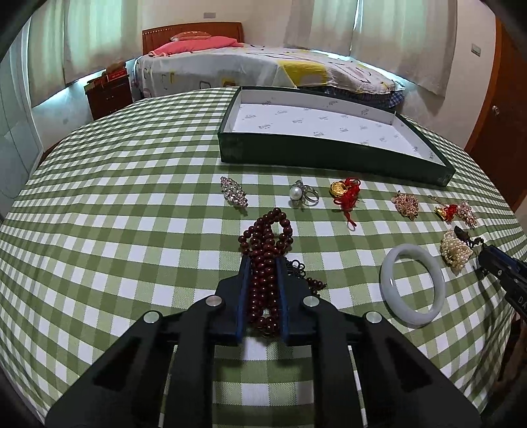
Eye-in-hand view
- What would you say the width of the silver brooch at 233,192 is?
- About 1.7 cm.
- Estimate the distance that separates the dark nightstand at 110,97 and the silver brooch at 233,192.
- About 209.7 cm.
